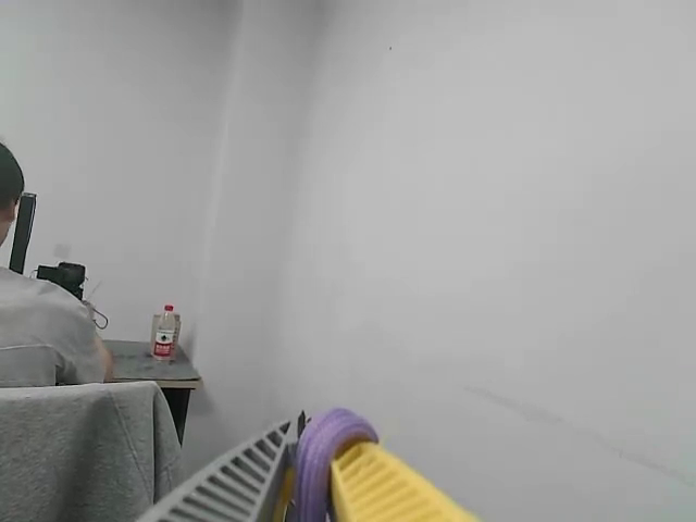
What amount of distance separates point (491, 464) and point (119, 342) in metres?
1.567

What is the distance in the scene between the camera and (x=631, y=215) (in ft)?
2.722

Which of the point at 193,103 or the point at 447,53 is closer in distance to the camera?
the point at 447,53

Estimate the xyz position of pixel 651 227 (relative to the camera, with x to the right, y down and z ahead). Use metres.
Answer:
(0.506, -0.046, 0.796)

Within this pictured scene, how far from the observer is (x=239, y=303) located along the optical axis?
201.3 cm

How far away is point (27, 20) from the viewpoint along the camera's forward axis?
5.953ft

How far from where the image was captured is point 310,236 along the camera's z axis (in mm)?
1832

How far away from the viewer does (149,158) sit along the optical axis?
200.9cm

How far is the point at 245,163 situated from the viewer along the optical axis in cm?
194.9

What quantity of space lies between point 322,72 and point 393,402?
1220mm

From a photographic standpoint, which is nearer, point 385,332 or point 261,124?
point 385,332

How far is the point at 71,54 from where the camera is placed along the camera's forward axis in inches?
73.95

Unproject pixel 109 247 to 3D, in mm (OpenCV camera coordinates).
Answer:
(-904, -36, 1978)

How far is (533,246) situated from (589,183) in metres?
0.159

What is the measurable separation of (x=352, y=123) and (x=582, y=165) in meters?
0.872

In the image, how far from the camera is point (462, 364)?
112.3 cm

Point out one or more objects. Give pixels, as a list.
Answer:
- strap (324, 451)

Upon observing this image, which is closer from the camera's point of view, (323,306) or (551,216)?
(551,216)
